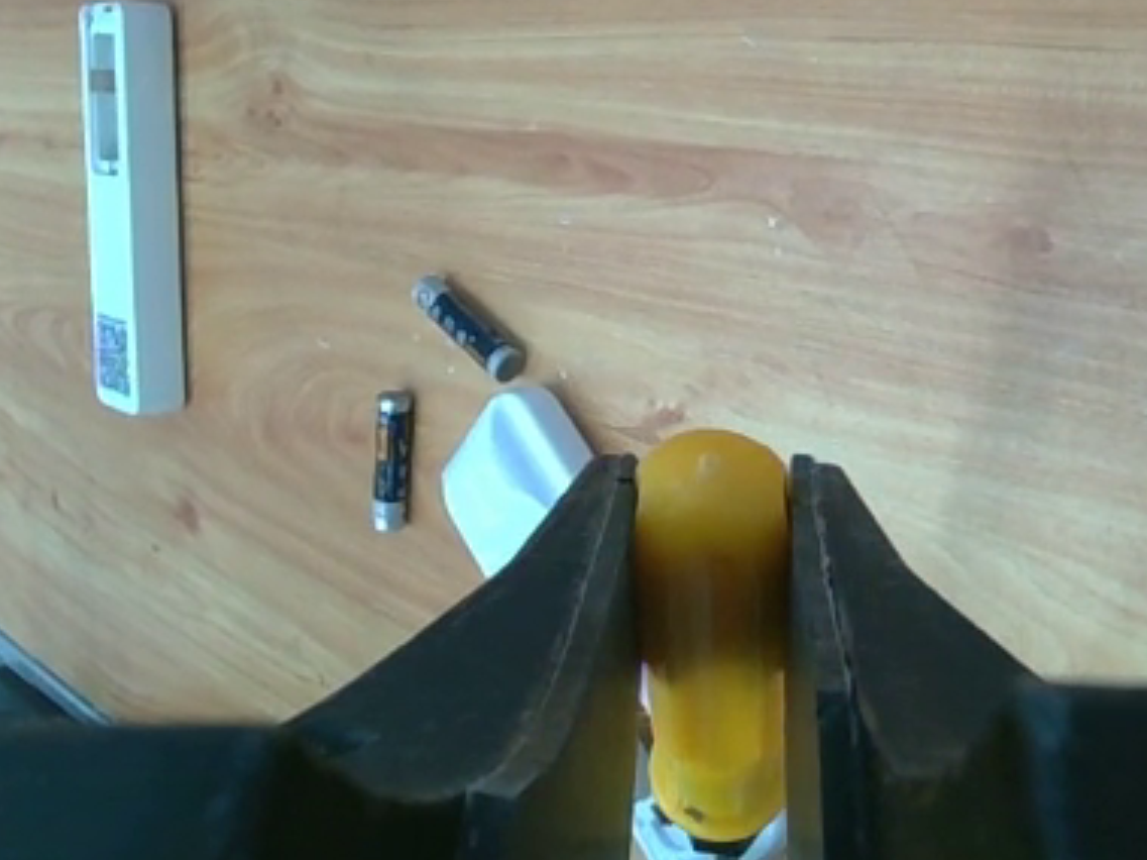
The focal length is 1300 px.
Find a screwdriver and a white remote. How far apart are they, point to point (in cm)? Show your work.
Screwdriver: at (715, 504), depth ≈ 13.0 cm
White remote: at (128, 28), depth ≈ 45.4 cm
Gap in the image plane ≈ 23.9 cm
Depth gap = 45.4 - 13.0 = 32.4 cm
Distance = √(gap in the image plane² + depth gap²) = √(23.9² + 32.4²) = 40.3 cm
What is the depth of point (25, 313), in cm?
58.9
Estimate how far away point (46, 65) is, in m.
0.549
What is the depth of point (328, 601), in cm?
43.5
